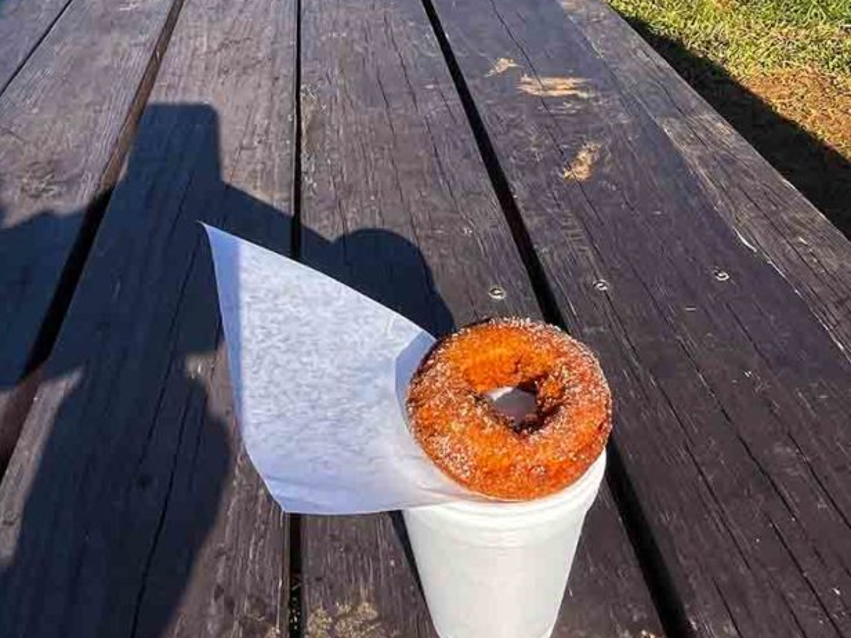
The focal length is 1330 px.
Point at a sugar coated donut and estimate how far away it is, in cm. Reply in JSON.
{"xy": [492, 431], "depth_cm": 51.6}
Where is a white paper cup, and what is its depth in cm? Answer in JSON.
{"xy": [499, 569], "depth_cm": 55.1}
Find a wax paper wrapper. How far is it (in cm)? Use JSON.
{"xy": [322, 385], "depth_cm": 59.1}
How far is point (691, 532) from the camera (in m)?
0.658
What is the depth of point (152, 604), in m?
0.638
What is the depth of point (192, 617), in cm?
62.9
